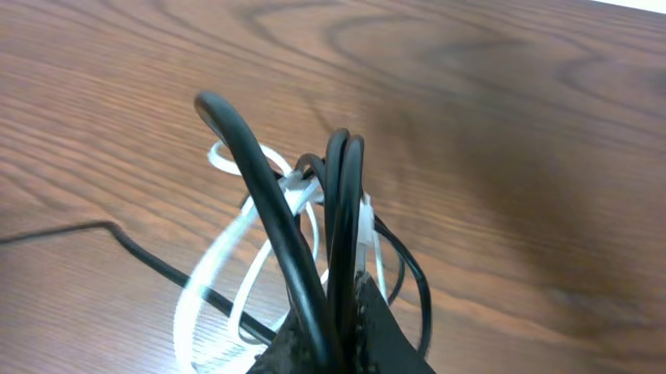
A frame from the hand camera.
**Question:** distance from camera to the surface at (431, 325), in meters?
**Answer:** 0.291 meters

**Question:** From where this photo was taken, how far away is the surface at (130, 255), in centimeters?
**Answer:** 30.9 centimeters

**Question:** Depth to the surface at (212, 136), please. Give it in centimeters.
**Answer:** 33.1 centimeters

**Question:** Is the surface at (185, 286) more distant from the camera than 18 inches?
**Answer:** No

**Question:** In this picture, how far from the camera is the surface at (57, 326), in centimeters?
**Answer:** 29.8 centimeters

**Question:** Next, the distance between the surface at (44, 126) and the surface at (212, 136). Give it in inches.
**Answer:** 6.8 inches

